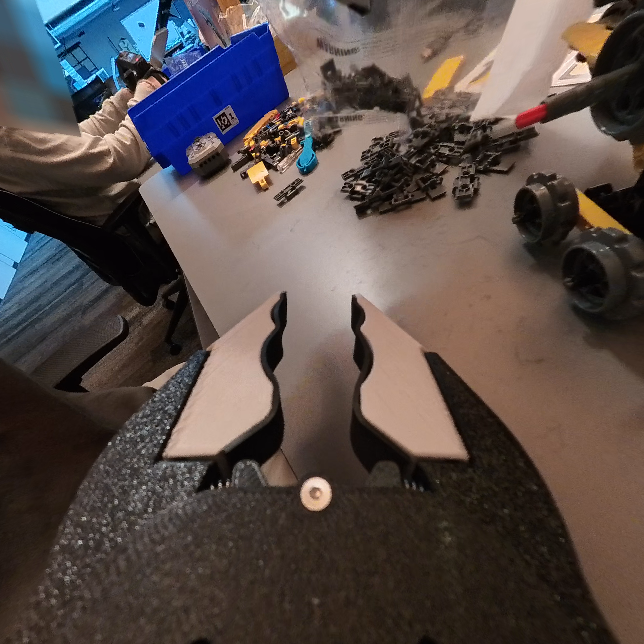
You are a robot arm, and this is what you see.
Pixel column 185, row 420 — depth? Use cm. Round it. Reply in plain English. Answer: The camera sees pixel column 185, row 420 at a depth of 7 centimetres.
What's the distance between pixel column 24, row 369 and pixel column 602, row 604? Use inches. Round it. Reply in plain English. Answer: The segment joining pixel column 24, row 369 and pixel column 602, row 604 has a length of 118 inches.
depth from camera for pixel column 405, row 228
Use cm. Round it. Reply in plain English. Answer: The camera sees pixel column 405, row 228 at a depth of 21 centimetres.
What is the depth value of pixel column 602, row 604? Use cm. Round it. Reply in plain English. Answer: The z-distance from the camera to pixel column 602, row 604 is 8 centimetres.
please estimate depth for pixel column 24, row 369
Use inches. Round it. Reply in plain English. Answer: The estimated depth of pixel column 24, row 369 from the camera is 79 inches.
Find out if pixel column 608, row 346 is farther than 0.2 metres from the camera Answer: no
